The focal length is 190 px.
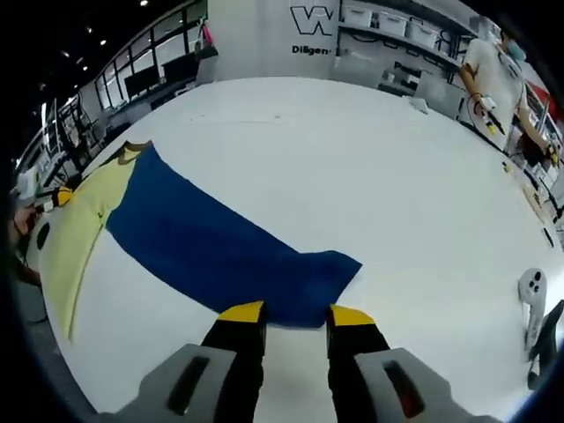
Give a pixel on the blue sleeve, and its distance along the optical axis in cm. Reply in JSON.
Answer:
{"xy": [216, 251], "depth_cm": 15.6}

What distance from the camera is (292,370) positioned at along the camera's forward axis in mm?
101

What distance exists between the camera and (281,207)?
7.52 inches

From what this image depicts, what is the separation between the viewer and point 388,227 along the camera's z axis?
0.176m

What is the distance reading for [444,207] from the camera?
195mm

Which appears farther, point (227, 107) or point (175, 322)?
point (227, 107)

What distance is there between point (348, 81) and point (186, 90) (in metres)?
1.855

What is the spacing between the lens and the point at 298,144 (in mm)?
268

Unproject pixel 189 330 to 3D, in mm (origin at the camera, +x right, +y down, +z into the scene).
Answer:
(-84, 88, 114)

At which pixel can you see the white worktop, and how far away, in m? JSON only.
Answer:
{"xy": [352, 159], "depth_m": 0.248}

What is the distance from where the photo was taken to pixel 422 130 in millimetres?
359

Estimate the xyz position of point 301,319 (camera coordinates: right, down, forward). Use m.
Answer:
(0.006, 0.072, 0.122)

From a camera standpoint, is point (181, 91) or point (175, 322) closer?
point (175, 322)

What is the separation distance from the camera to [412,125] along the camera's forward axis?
37.1 centimetres

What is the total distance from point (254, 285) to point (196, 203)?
4.81 inches

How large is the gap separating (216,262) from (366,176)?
201mm

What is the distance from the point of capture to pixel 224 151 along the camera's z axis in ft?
0.863

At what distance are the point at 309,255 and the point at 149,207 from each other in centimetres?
20.9

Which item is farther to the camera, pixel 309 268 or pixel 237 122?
pixel 237 122
